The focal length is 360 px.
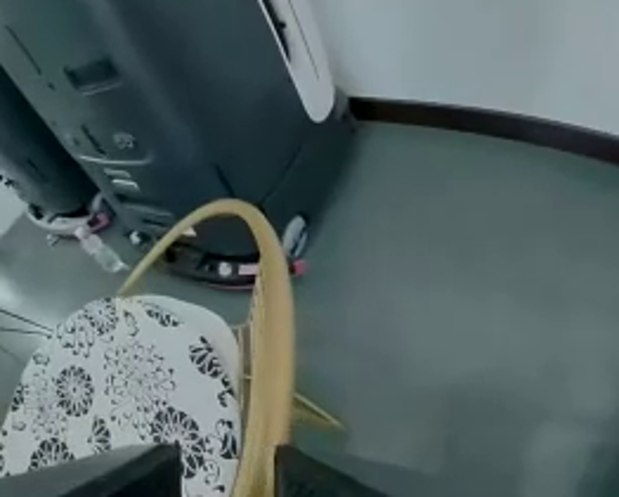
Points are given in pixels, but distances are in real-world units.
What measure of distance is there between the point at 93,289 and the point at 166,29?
1.10 meters

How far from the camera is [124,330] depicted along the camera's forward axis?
463 mm

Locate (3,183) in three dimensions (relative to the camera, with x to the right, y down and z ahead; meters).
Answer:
(-1.764, -0.428, 1.612)

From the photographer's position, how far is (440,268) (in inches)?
38.72

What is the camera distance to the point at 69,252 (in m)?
1.43

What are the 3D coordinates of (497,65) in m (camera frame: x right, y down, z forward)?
(0.579, -0.544, 1.013)

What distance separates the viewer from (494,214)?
3.416 feet

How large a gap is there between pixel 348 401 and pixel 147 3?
0.92 m

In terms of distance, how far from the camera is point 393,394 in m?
0.82

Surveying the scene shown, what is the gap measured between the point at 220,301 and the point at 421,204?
2.246ft

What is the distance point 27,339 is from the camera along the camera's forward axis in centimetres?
119.7

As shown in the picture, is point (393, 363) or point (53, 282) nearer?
point (393, 363)

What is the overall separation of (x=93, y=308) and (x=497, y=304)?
91.5cm

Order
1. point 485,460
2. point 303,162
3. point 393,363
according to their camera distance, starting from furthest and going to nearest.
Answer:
1. point 303,162
2. point 393,363
3. point 485,460

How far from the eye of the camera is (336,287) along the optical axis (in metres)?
1.01

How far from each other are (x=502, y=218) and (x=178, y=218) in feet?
2.99

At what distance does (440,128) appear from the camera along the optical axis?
1272 millimetres

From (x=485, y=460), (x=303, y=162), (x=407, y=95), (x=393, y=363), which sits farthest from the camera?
(x=407, y=95)

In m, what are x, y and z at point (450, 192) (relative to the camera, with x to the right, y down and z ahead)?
(0.435, -0.171, 1.114)

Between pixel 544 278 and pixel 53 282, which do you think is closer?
pixel 544 278

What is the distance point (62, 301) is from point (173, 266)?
0.65 m

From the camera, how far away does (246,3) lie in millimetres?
676

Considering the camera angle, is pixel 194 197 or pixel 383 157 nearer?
pixel 194 197
